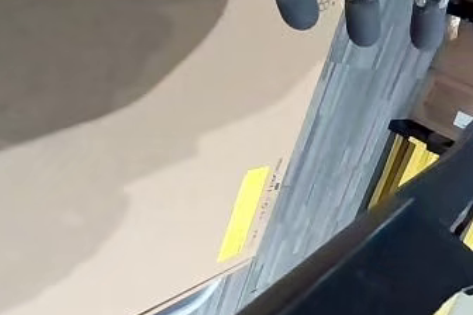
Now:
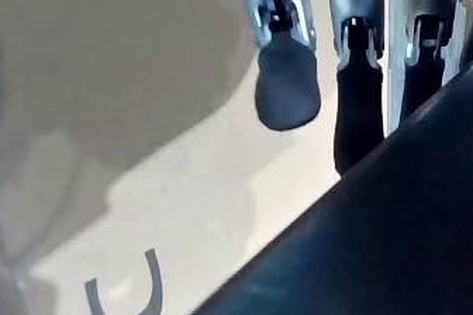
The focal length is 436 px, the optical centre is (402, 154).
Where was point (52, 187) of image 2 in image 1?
out of view
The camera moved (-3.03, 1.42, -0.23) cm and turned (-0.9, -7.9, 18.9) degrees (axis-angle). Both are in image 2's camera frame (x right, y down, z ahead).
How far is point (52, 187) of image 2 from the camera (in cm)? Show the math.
Match in image 1: out of view, so can't triangulate
Depth ≈ 20.7 cm
